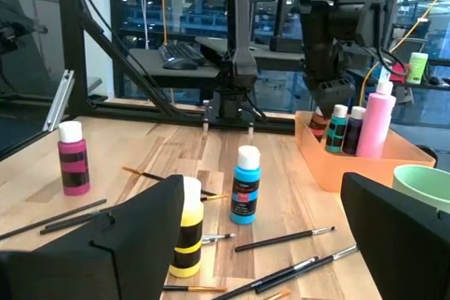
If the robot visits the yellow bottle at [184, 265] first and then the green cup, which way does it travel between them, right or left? Right
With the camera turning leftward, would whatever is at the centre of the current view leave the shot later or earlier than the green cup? Later
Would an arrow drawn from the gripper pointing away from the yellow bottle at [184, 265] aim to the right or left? Right
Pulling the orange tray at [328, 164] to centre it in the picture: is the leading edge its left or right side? Left
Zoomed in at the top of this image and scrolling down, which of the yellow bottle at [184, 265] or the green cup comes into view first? The green cup
